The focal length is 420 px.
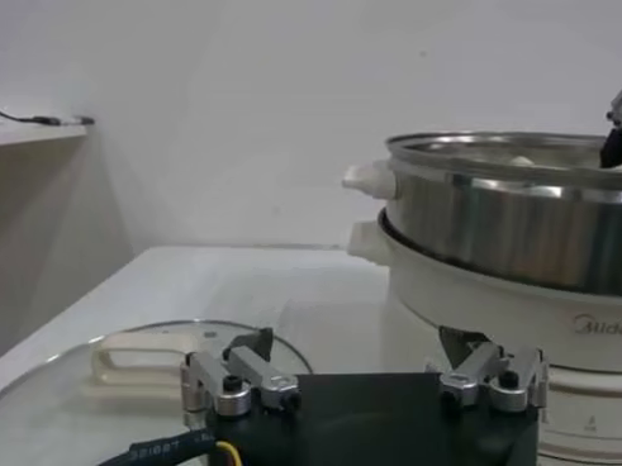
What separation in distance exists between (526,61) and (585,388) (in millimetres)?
541

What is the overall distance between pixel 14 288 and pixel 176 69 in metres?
0.540

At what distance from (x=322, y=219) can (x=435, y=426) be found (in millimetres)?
603

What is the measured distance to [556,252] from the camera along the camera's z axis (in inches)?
9.25

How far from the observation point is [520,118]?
0.647 metres

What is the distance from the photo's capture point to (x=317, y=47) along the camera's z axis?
65.3 centimetres

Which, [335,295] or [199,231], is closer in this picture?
[335,295]

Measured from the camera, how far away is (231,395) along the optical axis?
15.1 centimetres

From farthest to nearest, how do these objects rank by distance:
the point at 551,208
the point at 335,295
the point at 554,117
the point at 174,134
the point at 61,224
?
1. the point at 61,224
2. the point at 174,134
3. the point at 554,117
4. the point at 335,295
5. the point at 551,208

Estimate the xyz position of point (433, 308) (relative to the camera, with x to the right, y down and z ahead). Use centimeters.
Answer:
(9.4, 5.7, 31.1)

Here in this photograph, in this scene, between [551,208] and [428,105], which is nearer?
[551,208]

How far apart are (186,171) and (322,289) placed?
0.329m

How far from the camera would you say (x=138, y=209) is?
0.765 m

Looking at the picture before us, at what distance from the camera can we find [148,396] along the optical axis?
38.1 centimetres

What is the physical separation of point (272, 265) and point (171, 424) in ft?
1.143

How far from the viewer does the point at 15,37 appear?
70.1 cm

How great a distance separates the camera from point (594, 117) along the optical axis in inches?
24.81

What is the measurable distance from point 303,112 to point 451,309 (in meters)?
0.478

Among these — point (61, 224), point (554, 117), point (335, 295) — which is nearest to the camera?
point (335, 295)

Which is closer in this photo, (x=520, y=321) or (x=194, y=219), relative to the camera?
(x=520, y=321)

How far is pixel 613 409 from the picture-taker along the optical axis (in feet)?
0.832

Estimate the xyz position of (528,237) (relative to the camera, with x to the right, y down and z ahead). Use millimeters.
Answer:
(130, 3, 241)

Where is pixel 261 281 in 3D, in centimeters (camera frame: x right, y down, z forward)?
(-7.2, 7.2, 61.8)
